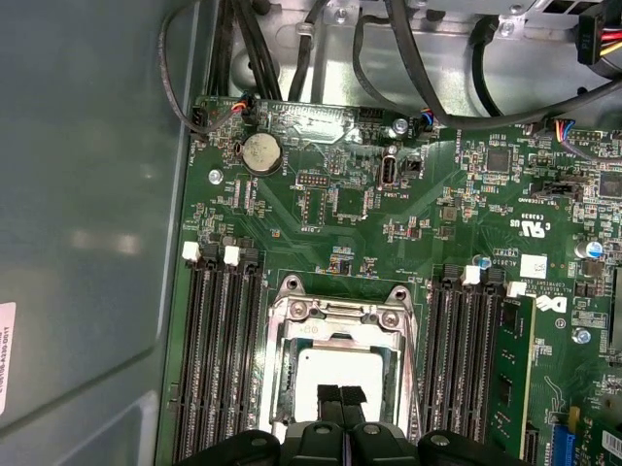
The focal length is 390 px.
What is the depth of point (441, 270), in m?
0.191
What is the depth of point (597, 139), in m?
0.197
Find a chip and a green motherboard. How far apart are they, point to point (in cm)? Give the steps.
Chip: at (609, 188), depth ≈ 19.5 cm
Green motherboard: at (353, 203), depth ≈ 20.1 cm
Gap in the image plane ≈ 13.1 cm
Depth gap = 20.1 - 19.5 = 0.6 cm
Total distance = √(gap in the image plane² + depth gap²) = √(13.1² + 0.6²) = 13.1 cm
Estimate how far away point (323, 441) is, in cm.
10.0
